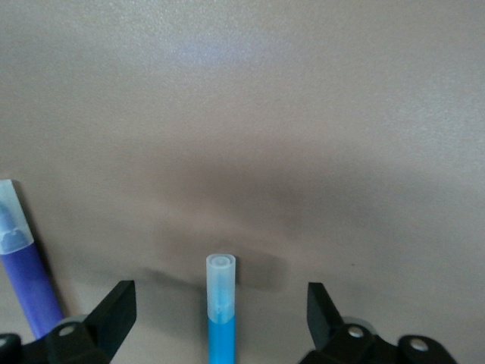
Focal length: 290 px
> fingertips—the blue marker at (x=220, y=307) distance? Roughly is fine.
Around 0.01 m to the blue marker at (x=220, y=307).
